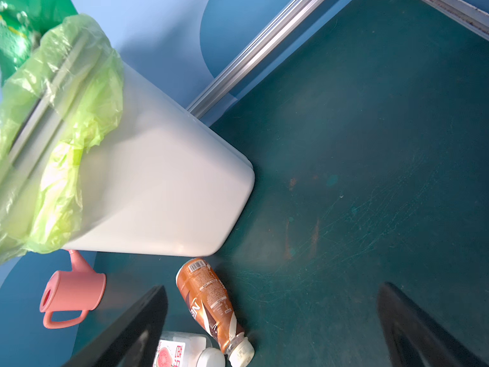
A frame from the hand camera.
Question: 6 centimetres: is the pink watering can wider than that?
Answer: yes

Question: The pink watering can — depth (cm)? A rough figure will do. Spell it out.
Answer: fifty-nine centimetres

